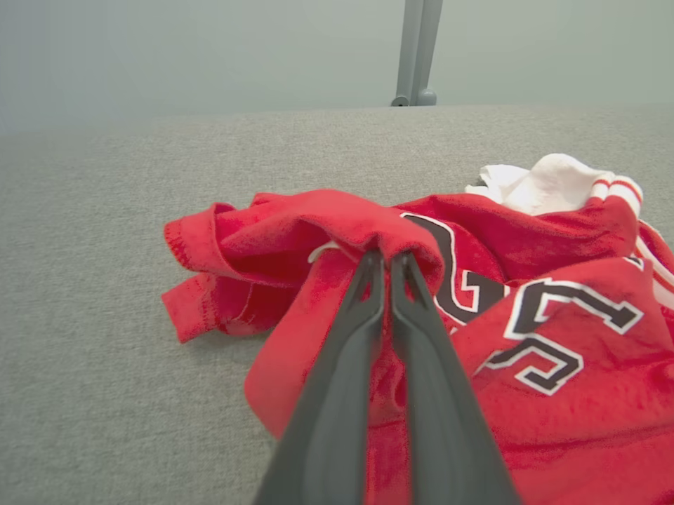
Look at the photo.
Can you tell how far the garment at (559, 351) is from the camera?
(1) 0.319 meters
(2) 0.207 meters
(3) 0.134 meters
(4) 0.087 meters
(3)
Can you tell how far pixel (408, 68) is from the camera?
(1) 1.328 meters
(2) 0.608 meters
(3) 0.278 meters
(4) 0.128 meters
(2)
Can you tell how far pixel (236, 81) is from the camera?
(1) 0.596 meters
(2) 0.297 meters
(1)
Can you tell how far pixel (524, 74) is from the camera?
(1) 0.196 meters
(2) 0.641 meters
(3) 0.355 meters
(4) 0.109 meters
(2)
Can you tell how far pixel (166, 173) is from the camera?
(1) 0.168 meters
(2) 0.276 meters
(2)
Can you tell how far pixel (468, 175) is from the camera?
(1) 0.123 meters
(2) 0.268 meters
(2)
